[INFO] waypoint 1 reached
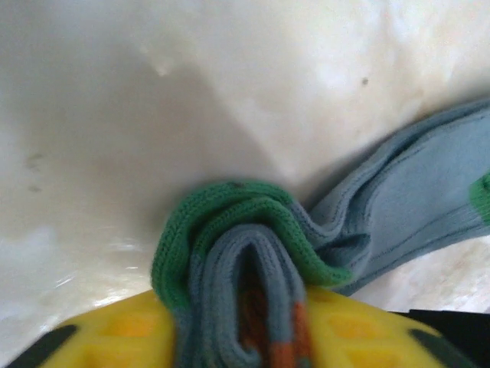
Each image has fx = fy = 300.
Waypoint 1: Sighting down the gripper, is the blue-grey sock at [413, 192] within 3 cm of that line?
no
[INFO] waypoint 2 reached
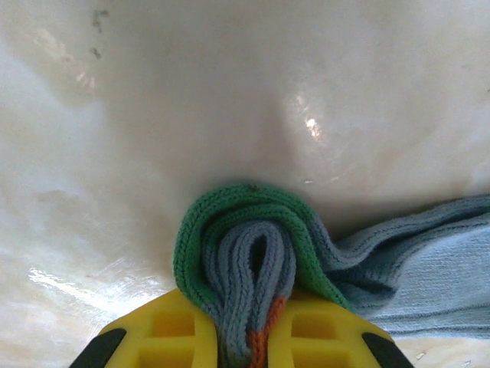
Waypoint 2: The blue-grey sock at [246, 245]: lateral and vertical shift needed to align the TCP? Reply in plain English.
Correction is 0.1 cm to the right and 2.6 cm up.
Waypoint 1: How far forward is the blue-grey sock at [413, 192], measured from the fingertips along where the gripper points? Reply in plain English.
Around 3.0 cm forward.
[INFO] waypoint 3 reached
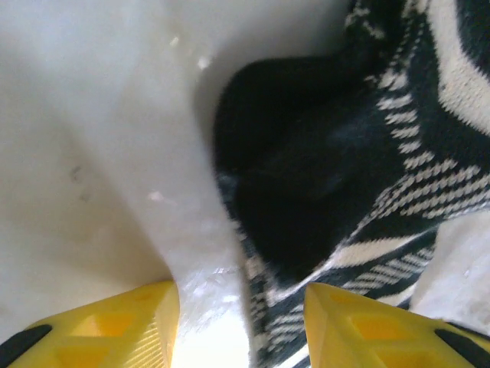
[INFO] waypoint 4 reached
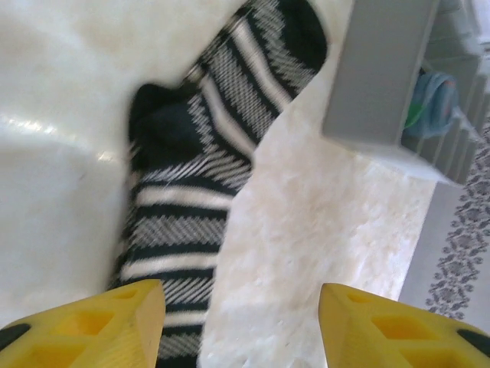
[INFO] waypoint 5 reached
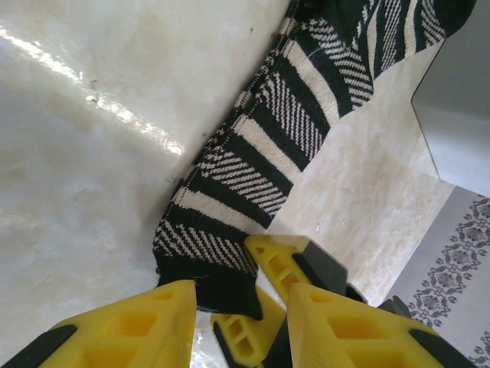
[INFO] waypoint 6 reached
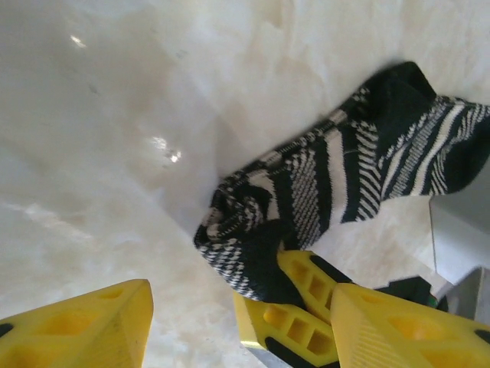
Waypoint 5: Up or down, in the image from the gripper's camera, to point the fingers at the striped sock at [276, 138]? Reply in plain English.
Up, as the camera sees it.
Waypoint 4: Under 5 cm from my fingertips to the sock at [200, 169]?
no
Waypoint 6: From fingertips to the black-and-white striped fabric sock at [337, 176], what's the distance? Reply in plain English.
My estimate: 10.5 cm.
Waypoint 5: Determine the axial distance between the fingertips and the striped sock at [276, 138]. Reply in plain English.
Around 10.0 cm forward.
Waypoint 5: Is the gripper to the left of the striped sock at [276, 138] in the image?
yes
